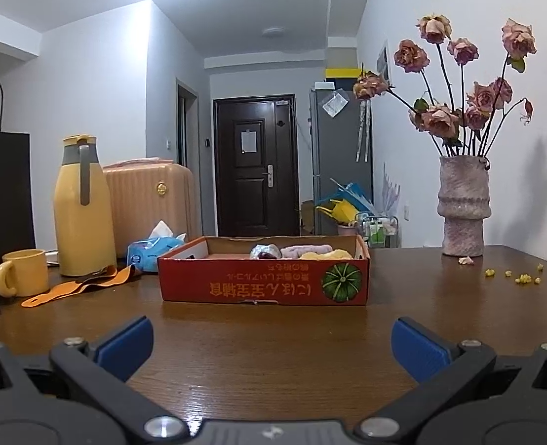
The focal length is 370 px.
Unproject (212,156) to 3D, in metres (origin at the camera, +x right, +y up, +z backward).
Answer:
(-0.864, 0.933, -5.126)

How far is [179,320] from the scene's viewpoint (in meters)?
0.487

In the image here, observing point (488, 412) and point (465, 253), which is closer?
point (488, 412)

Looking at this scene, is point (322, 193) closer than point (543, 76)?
No

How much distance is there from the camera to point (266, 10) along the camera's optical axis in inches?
134.08

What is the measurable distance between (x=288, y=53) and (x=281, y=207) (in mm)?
2169

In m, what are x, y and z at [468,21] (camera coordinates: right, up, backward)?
(0.671, 0.702, -1.004)

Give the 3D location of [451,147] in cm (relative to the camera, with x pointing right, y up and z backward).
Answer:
(41.2, 17.5, -76.9)

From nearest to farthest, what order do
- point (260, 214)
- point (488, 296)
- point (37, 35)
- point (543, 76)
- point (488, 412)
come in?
point (488, 412) → point (488, 296) → point (543, 76) → point (37, 35) → point (260, 214)

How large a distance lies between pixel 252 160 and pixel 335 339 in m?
4.834

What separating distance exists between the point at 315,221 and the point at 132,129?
1913 millimetres

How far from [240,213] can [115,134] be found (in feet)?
8.166

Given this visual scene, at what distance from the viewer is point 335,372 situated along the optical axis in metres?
0.336

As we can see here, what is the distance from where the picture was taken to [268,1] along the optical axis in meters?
3.193

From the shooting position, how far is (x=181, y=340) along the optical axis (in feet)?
1.381

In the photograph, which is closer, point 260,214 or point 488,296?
point 488,296

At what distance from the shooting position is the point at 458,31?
1.102 meters

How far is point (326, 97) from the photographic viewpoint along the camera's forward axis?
328.1 centimetres

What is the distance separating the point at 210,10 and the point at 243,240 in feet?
11.221

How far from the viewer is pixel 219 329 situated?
0.456 m

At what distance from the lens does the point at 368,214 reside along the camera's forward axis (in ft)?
8.745

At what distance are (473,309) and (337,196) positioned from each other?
9.091 ft

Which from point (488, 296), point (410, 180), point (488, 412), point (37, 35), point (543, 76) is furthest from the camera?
point (37, 35)
